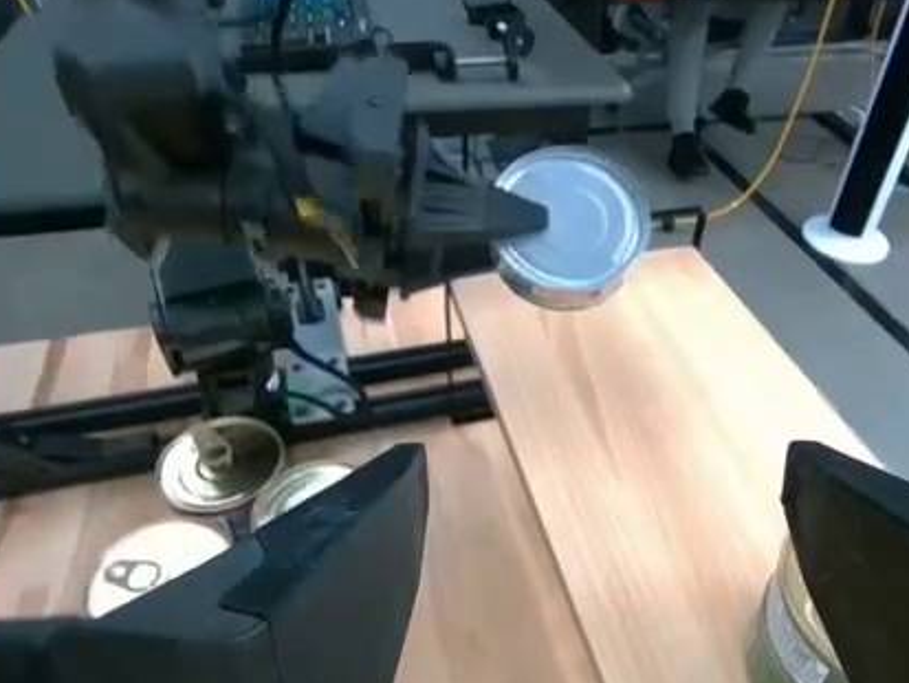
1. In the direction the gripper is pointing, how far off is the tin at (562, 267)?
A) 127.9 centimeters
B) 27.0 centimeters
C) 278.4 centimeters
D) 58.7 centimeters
B) 27.0 centimeters
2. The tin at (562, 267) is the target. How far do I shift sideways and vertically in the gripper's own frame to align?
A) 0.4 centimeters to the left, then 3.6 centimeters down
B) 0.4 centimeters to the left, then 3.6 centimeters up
A) 0.4 centimeters to the left, then 3.6 centimeters down
